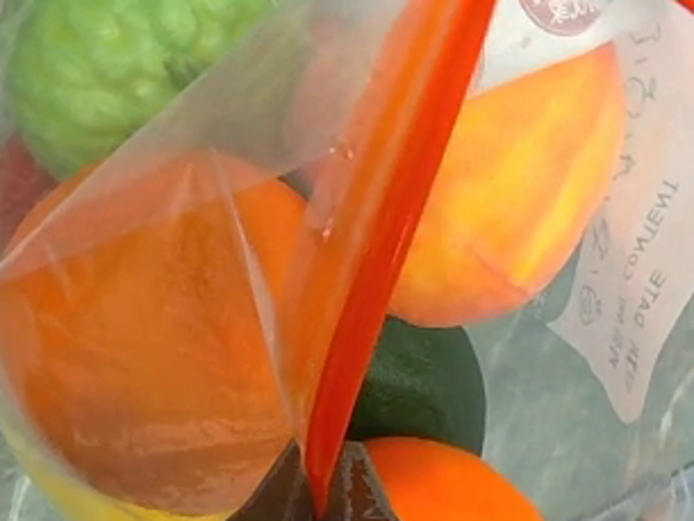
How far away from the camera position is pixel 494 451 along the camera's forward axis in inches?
17.99

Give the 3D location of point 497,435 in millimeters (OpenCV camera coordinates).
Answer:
(78, 91, 456)

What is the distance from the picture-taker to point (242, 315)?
0.177m

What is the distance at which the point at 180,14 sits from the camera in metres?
0.222

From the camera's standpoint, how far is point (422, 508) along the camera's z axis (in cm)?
18.9

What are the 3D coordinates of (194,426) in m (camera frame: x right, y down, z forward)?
(-0.030, 0.033, 0.176)

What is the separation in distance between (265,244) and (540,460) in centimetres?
34.3

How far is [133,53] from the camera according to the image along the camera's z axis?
22.1 centimetres

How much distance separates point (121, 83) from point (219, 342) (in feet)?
0.258

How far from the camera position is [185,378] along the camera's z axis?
178 millimetres

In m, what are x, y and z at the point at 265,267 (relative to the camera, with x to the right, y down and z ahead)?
(-0.016, 0.002, 0.179)

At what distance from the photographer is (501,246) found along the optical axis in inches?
7.44

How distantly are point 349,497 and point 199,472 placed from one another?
2.77 inches

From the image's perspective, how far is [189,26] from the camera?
223mm

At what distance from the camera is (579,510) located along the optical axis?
507 millimetres
